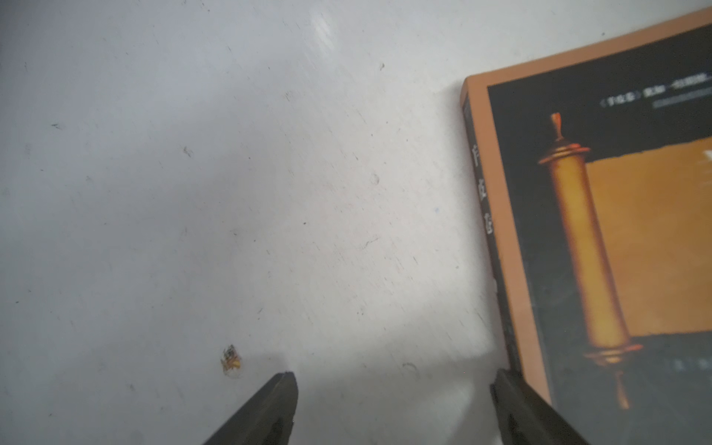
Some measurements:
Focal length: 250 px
Pixel (610, 254) and pixel (96, 244): which of them is farther from the lens?

I'd go with pixel (96, 244).

Next, the distance between pixel (209, 227) and pixel (552, 269). Report lengths in centimetres.

Just about 14.7 centimeters.

At what distance from the camera does pixel (435, 206) appear? Report lengths in centimetres.

Roughly 11.0 centimeters from the viewpoint.

How much farther from the viewer is pixel (209, 227) than pixel (552, 269)? Report lengths in centimetres.

Pixel (209, 227) sits 2.3 centimeters further back.

